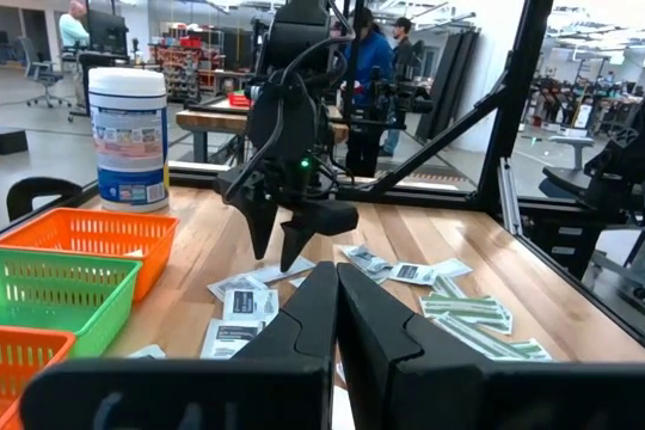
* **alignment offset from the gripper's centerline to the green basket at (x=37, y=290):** 0.27 meters to the left, then 0.14 meters down
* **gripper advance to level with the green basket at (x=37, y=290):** 0.23 meters
